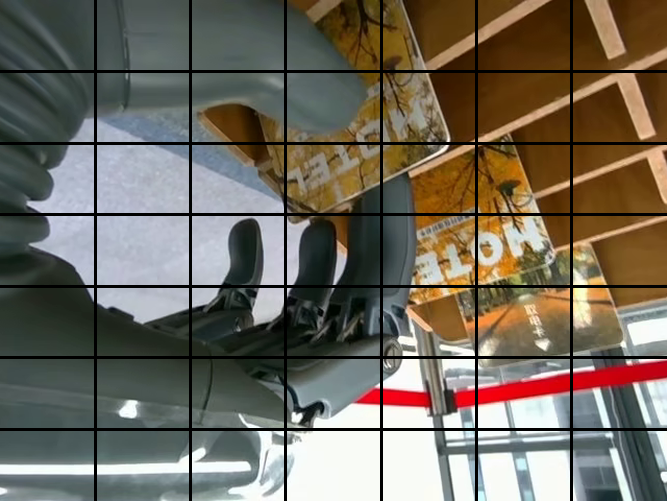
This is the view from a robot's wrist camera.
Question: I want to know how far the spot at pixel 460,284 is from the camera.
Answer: 6.0 inches

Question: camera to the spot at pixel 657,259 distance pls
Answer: 6.1 inches

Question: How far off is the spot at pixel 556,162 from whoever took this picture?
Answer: 5.4 inches

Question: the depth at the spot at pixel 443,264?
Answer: 6.1 inches

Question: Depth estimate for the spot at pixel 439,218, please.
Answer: 6.2 inches

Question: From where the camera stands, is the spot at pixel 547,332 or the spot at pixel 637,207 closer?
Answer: the spot at pixel 637,207

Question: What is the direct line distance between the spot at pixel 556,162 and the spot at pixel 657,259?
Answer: 2.2 inches

